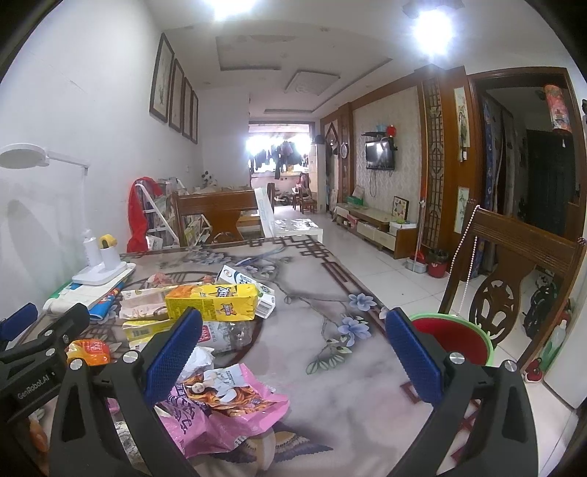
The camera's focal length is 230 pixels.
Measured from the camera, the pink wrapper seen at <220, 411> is 15 cm away.
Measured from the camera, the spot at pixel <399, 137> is 261 cm away.
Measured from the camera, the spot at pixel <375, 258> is 260 cm away.
